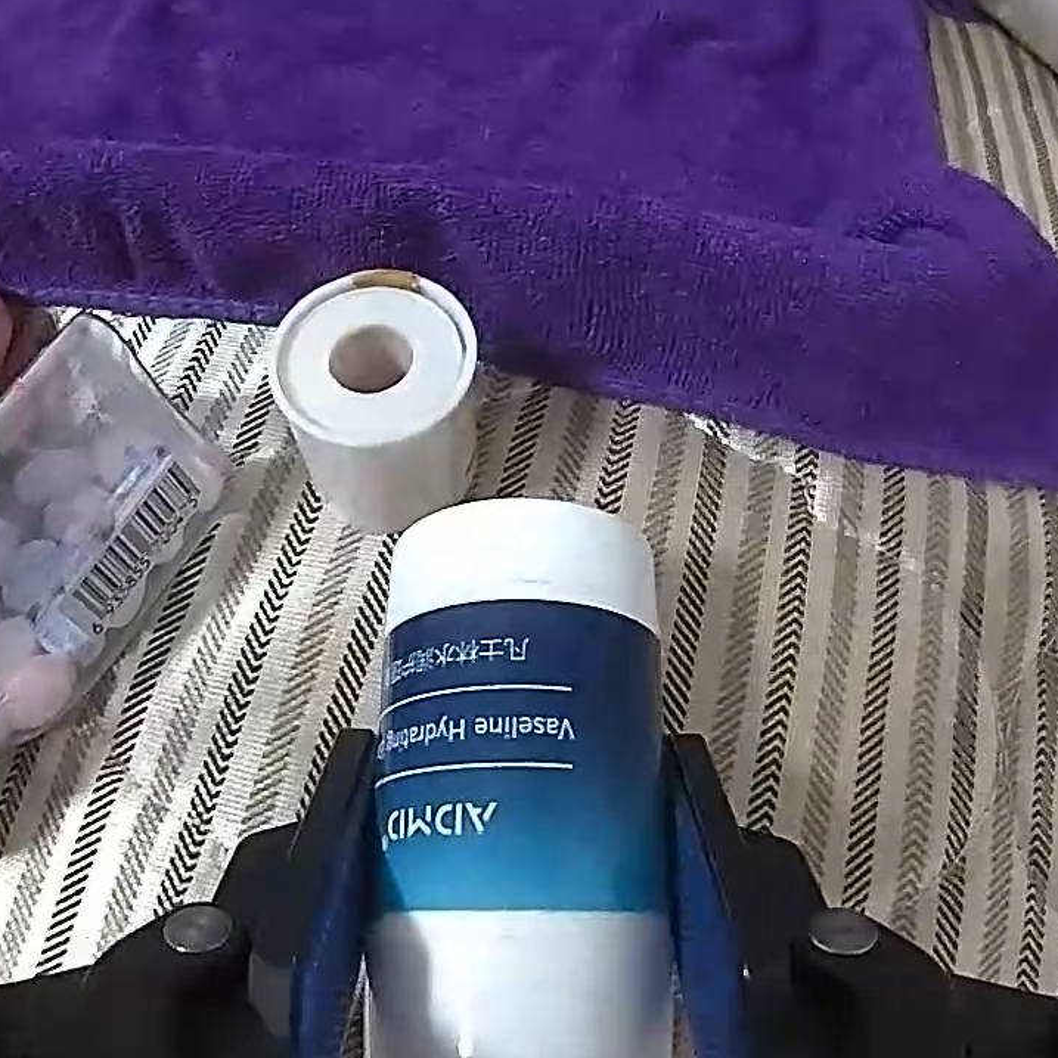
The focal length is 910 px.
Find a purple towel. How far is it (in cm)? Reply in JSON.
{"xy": [595, 73], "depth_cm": 19.6}
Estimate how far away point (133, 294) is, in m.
0.16
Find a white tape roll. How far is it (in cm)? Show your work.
Location: (374, 366)
Edges: (374, 270), (374, 531)
Size in pixels = 531 - 270 = 261 px
True size: about 4.0 cm
Depth = focal length * true size / size in pixels = 910 * 4.0 / 261 = 13.9 cm
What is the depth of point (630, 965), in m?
0.08
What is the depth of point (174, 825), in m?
0.12
